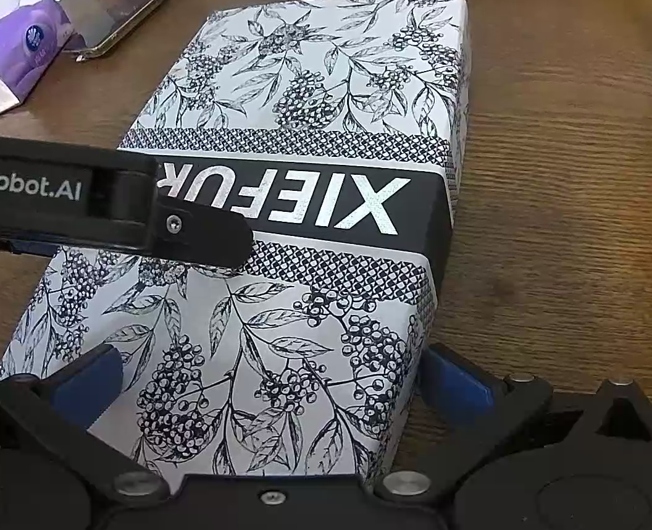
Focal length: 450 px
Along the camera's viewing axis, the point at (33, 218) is 8 cm out.
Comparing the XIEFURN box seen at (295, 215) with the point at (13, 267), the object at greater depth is the point at (13, 267).
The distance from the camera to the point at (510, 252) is 16 cm.
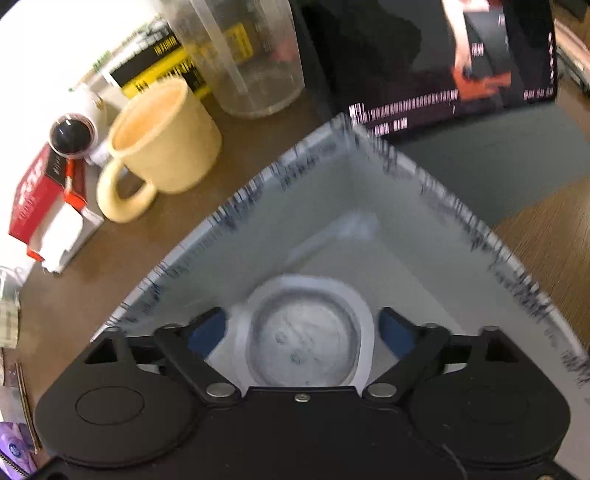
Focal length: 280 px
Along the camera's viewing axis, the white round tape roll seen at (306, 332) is 15 cm out.
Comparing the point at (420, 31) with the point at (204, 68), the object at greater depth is the point at (204, 68).
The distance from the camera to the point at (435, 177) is 19 cm.
